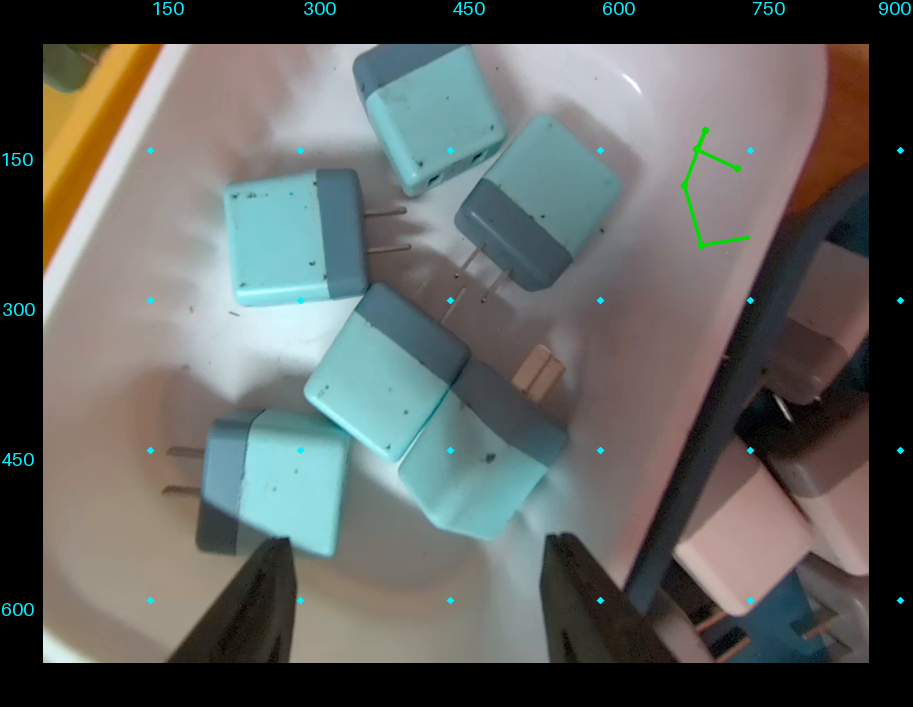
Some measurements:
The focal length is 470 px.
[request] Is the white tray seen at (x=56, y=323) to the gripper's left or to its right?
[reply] left
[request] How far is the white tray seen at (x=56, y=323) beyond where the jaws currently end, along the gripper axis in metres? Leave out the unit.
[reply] 0.048
